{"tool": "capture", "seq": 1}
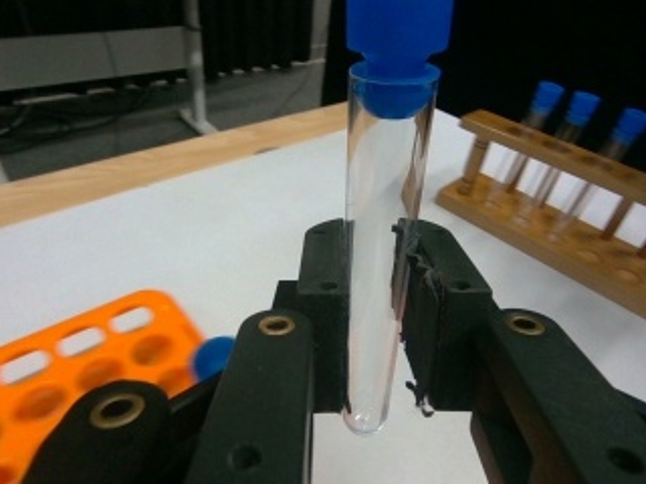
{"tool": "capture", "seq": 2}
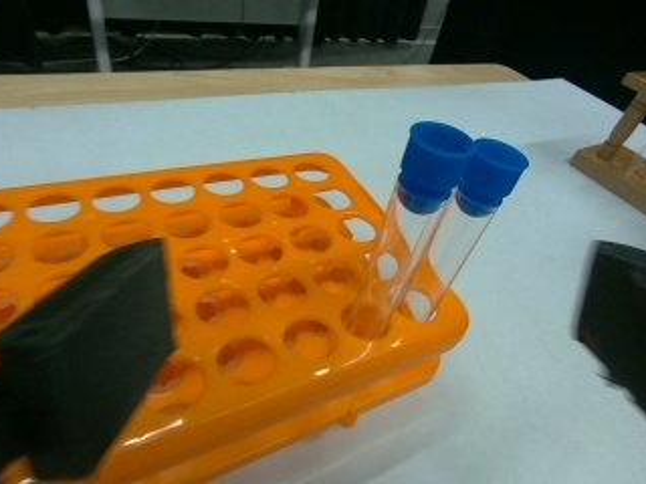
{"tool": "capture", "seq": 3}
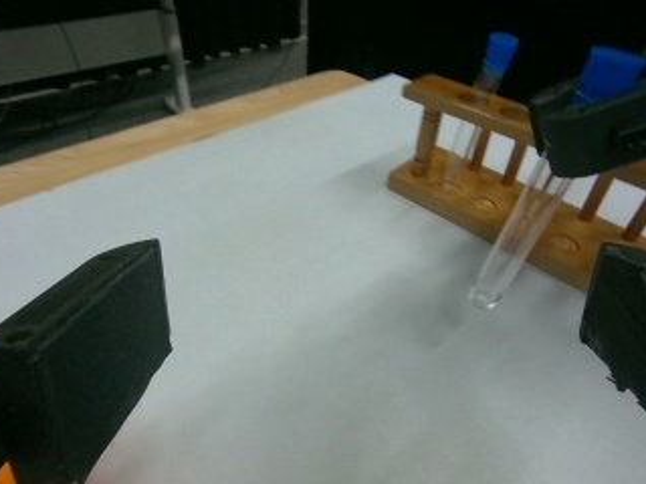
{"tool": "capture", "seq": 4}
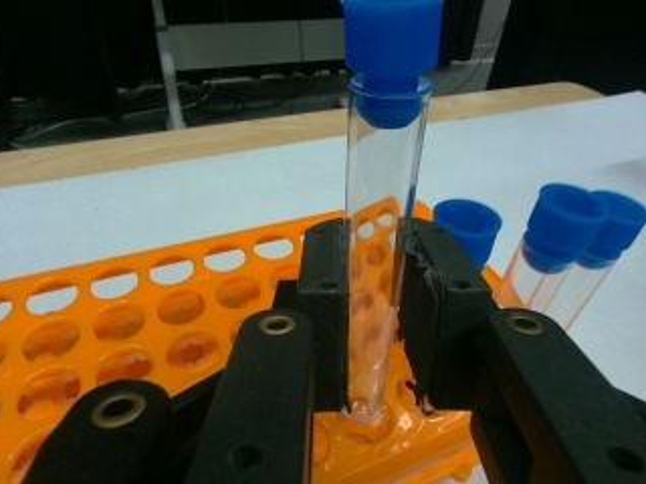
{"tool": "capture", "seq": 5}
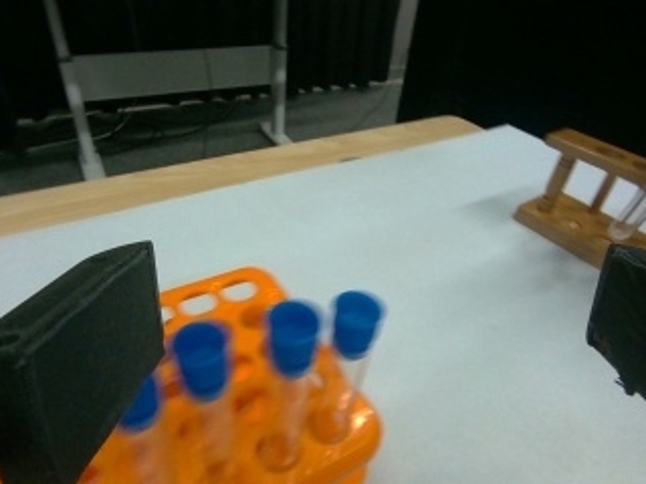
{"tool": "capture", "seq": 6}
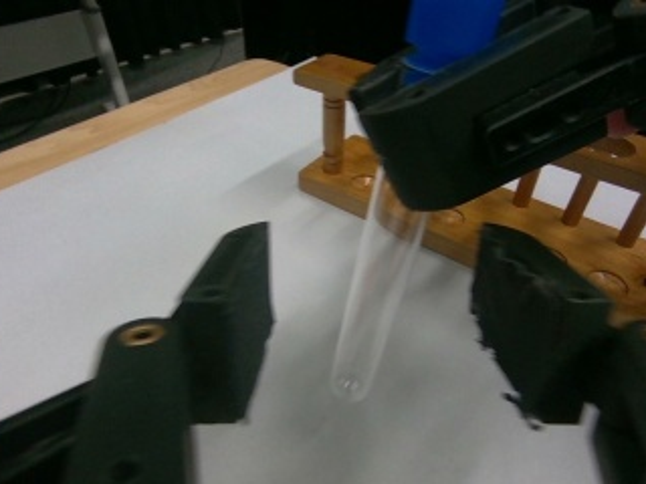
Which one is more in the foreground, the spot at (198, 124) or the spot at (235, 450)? The spot at (235, 450).
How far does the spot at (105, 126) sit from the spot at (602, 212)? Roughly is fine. ~43 centimetres
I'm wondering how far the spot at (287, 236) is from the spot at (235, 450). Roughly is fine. 13 centimetres
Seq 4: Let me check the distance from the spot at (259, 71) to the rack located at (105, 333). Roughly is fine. Close to 210 centimetres.
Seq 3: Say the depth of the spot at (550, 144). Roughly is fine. Around 15 centimetres.
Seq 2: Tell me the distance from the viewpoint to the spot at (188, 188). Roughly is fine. Estimated at 20 centimetres.
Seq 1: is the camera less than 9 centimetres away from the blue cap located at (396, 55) yes
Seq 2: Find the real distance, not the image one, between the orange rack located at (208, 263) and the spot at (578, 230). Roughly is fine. ~27 centimetres
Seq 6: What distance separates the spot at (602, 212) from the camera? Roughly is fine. The camera is 29 centimetres from the spot at (602, 212).
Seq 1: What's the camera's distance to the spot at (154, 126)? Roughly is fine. I'd estimate 179 centimetres.
